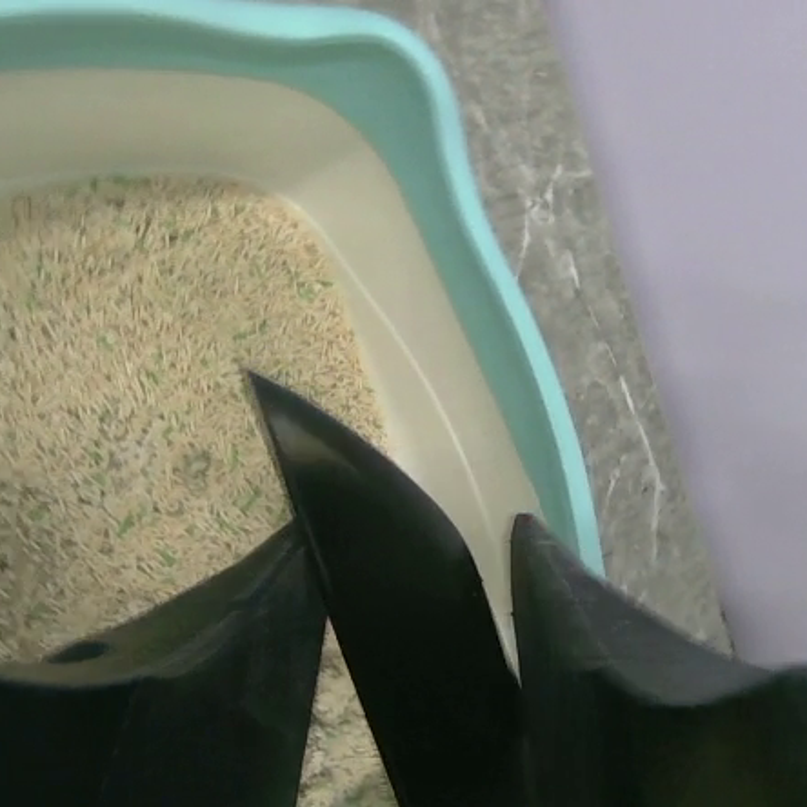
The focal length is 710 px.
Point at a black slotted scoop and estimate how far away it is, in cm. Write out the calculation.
Position in the image: (398, 577)
Edges: (337, 633), (480, 580)
Size in pixels = √((480 − 337)² + (633 − 580)²) = 153 px
Actual size ≈ 2.8 cm
Distance from the camera = focal length × actual size / size in pixels = 710 × 2.8 / 153 = 13.0 cm
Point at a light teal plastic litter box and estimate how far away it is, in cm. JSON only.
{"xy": [326, 108], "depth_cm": 35.1}
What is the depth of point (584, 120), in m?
0.630
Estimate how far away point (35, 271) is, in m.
0.332
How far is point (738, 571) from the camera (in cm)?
63.1
